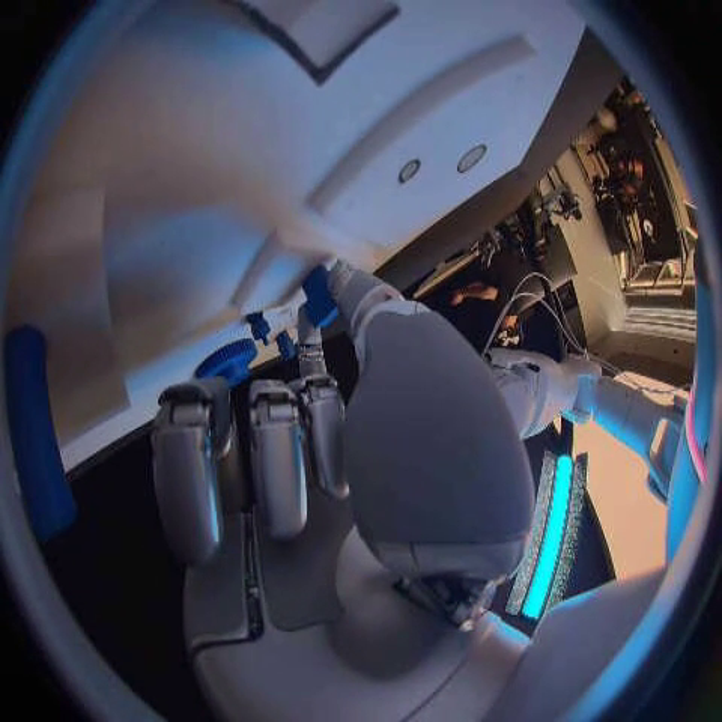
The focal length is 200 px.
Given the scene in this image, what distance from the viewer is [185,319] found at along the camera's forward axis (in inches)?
3.19

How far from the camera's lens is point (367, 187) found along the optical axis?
7.6 cm

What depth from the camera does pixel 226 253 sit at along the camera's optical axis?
0.224 feet

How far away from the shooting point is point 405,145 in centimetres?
6.1

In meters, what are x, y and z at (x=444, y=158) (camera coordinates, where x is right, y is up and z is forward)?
(0.045, 0.081, 0.077)

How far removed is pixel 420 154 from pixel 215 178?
0.260ft

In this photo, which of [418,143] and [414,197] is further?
[414,197]

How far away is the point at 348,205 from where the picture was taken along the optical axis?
0.265 ft

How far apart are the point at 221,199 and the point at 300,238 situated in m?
0.043

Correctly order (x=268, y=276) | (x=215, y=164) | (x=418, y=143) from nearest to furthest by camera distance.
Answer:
1. (x=215, y=164)
2. (x=418, y=143)
3. (x=268, y=276)

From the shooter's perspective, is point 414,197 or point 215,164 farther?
point 414,197

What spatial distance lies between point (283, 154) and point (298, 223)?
0.105 feet

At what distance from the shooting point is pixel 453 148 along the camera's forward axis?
7.1 centimetres

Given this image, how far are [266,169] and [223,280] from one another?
50 millimetres

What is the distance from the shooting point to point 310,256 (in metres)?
0.105

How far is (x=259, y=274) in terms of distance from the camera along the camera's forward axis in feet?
0.291

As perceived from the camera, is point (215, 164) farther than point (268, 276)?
No

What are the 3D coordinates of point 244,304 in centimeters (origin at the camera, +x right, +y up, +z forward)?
(-6.0, 2.5, 10.1)

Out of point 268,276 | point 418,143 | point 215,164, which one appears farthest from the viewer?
point 268,276

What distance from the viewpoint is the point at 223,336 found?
5.18 inches

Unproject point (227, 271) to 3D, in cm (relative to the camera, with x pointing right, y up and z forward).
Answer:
(-5.7, 3.2, 7.8)

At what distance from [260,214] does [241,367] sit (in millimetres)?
135
